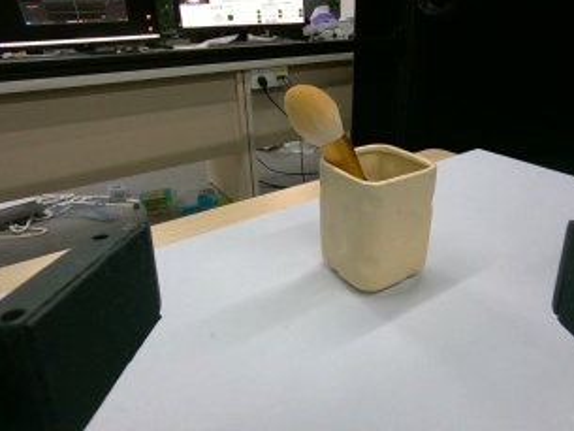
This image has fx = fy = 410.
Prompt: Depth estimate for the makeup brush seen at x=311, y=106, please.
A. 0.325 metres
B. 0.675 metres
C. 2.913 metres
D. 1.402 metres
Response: A

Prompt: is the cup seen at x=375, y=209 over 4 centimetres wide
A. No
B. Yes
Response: B

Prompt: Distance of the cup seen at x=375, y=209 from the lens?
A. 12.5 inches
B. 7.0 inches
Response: A

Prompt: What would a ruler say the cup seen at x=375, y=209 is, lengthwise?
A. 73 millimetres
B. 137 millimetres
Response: B

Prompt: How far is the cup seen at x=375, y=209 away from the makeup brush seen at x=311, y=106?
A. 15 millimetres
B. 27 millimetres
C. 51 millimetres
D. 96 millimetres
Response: D

